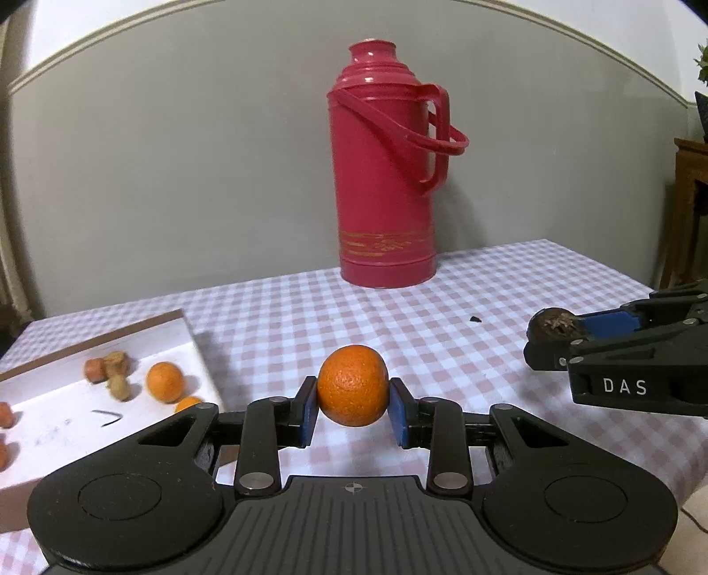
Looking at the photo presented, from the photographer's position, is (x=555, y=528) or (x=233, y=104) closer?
(x=555, y=528)

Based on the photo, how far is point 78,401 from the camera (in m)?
0.256

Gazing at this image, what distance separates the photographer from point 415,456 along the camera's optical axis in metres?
0.211

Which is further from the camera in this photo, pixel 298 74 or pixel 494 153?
pixel 494 153

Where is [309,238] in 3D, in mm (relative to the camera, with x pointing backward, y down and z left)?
(-578, -120, 78)

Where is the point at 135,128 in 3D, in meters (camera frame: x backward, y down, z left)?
(-0.427, -0.314, 0.386)

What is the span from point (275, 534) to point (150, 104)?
63.8 centimetres

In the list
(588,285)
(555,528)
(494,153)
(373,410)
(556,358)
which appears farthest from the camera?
(494,153)

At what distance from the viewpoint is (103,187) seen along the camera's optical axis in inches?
17.87

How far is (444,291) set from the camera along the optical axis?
0.454 metres

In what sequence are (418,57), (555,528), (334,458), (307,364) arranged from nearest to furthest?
(555,528) < (334,458) < (307,364) < (418,57)

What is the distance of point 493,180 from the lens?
0.595m

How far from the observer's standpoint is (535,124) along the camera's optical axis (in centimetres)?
55.8

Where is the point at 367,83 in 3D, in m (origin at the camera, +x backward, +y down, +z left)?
(-0.359, -0.288, -0.017)

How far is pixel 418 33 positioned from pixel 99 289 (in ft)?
2.600

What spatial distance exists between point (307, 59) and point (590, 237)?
78.6cm

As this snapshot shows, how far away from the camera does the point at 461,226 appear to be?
0.621m

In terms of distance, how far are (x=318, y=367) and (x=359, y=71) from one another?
15.08 inches

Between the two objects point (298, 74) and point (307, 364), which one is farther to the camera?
point (298, 74)

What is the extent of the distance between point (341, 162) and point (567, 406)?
15.84 inches

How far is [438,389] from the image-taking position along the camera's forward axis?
0.901 feet

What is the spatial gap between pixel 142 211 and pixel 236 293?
0.811 feet

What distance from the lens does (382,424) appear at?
243 millimetres
